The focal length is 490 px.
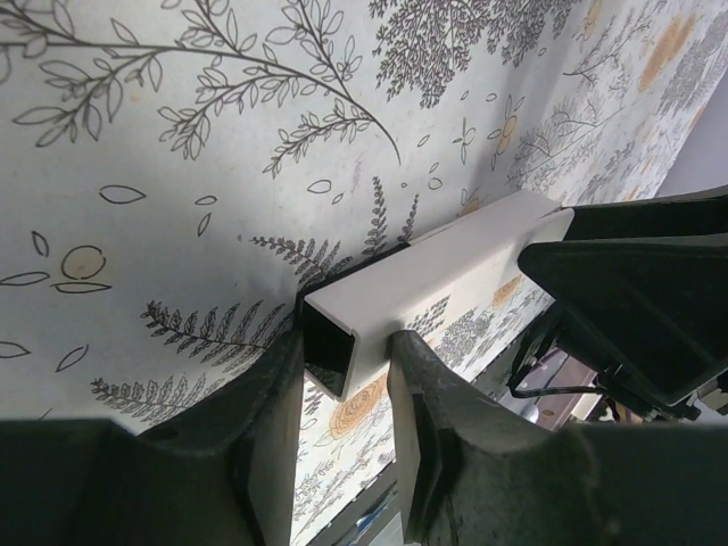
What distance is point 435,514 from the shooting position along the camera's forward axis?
0.293ft

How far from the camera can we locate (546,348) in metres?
0.507

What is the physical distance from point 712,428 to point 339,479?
0.252 metres

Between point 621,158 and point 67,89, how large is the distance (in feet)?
1.358

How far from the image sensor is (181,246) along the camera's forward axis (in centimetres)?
10.1

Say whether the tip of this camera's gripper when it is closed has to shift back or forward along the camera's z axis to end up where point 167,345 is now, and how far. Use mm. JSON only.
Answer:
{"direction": "back", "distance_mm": 36}

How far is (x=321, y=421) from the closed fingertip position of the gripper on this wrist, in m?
0.070

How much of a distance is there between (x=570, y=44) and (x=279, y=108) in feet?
0.501

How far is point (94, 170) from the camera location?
0.260 feet

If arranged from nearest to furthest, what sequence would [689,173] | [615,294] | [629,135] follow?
[615,294] < [629,135] < [689,173]

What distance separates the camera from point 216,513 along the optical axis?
2.32 inches

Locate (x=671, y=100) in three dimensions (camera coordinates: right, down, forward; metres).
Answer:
(0.268, -0.150, 0.425)

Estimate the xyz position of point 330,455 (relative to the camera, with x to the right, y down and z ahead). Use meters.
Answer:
(-0.016, 0.088, 0.233)

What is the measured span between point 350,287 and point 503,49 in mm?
93

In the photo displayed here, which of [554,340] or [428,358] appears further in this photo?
[554,340]

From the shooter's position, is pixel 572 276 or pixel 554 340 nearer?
pixel 572 276

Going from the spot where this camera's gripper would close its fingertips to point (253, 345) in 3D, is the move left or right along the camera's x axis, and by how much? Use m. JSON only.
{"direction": "left", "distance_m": 0.028}

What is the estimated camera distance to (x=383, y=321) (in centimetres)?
13.8

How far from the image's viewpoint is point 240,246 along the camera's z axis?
114 millimetres

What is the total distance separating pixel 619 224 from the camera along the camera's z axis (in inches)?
8.84

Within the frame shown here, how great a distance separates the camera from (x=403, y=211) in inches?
6.48

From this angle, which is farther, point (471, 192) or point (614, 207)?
point (614, 207)

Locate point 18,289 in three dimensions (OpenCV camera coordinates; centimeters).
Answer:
(-5.7, 0.3, 8.0)

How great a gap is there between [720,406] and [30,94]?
227mm

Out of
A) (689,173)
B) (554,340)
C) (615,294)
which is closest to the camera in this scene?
(615,294)

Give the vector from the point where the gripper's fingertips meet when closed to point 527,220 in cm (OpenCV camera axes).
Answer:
(7.2, -4.3, 5.8)
